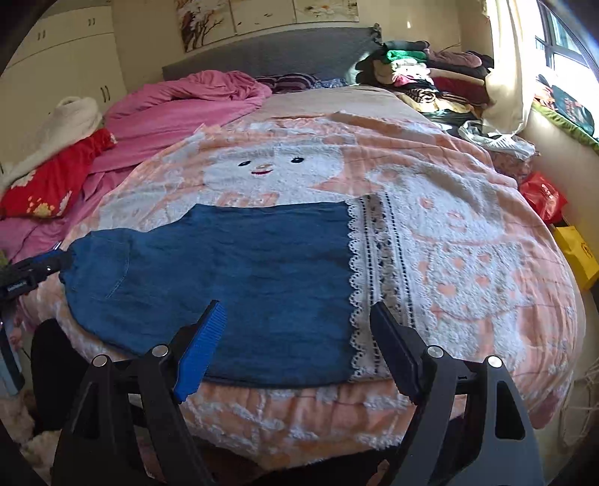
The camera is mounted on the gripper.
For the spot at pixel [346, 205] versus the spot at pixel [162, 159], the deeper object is the spot at pixel [162, 159].
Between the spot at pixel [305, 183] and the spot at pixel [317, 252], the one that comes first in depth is the spot at pixel [317, 252].
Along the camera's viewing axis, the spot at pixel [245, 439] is 15.7 cm out.
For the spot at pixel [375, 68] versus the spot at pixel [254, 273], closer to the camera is the spot at pixel [254, 273].
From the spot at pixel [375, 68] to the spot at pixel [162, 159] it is 187.4 cm.
